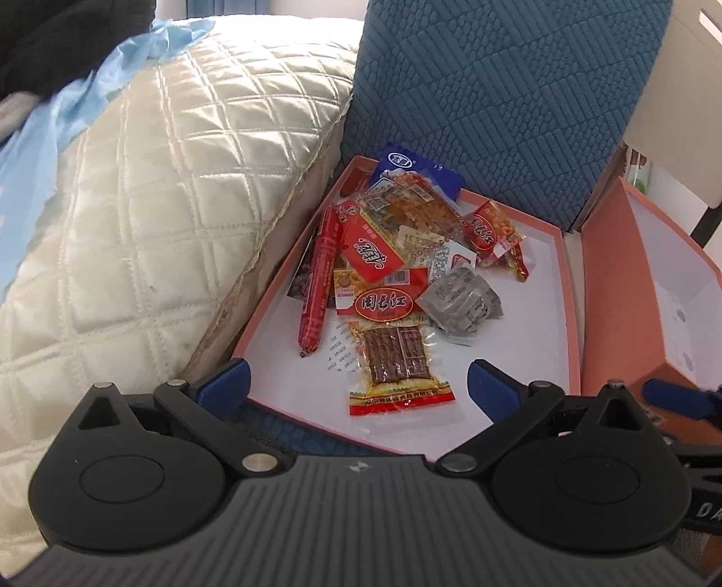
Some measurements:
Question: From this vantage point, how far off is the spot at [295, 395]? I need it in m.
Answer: approximately 0.263m

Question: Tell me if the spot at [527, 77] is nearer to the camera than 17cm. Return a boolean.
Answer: false

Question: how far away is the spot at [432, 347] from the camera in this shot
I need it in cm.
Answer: approximately 30.9cm

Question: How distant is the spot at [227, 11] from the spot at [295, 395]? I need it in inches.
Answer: approximately 90.3in

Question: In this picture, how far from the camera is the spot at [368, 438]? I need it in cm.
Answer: approximately 24.9cm

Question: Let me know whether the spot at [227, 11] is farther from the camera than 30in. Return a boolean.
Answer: true

